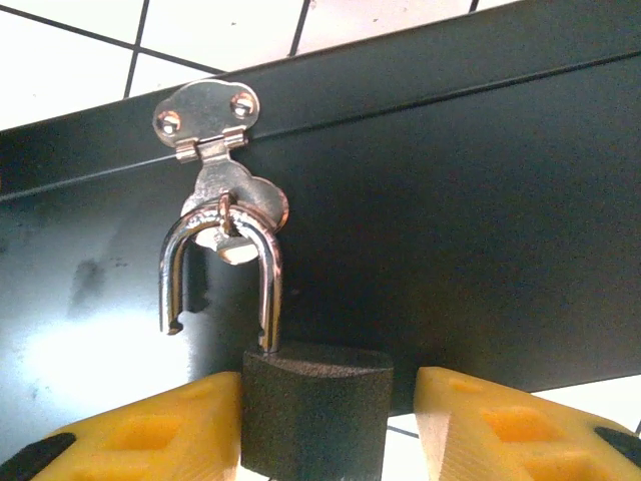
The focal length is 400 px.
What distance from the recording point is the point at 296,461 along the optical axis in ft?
0.257

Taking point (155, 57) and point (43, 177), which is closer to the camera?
point (43, 177)

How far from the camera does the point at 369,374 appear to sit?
3.19 inches

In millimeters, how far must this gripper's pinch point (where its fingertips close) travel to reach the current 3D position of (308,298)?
22

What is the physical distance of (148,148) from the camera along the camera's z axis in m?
0.097

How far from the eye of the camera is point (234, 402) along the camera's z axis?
84 millimetres

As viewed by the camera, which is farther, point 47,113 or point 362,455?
point 47,113

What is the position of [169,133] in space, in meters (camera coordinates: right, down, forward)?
(-0.036, -0.026, 0.094)

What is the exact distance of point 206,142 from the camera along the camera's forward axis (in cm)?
9.3

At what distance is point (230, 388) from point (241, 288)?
25 millimetres

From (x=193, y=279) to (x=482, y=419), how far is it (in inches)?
2.79

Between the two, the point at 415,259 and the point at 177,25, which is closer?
the point at 415,259

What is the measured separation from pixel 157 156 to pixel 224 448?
6.8cm

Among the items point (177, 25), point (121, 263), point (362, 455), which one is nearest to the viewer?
point (362, 455)

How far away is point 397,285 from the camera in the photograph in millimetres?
97

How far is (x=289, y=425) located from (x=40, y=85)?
29.5cm

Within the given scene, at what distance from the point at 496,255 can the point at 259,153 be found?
0.062m

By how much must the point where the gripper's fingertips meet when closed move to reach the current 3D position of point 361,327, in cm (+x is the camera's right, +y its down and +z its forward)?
(0.8, -1.4, 0.5)

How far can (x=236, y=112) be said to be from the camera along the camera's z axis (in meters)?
0.092

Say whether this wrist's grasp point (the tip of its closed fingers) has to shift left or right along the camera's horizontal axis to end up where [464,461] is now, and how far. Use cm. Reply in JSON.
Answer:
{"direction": "right", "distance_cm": 2.1}

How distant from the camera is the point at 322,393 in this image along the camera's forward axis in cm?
7.8

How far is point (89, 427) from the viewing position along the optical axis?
0.220ft

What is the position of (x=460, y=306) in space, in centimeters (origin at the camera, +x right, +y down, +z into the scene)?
(3.5, 1.5, 9.8)

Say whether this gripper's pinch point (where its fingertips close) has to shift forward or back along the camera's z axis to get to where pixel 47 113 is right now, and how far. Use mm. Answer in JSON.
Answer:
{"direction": "forward", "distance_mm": 171}

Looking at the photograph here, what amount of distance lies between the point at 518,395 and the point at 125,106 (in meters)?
0.107

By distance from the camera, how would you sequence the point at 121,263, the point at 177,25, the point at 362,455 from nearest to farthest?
the point at 362,455, the point at 121,263, the point at 177,25

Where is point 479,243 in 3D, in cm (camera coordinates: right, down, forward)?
(3.9, 0.0, 9.6)
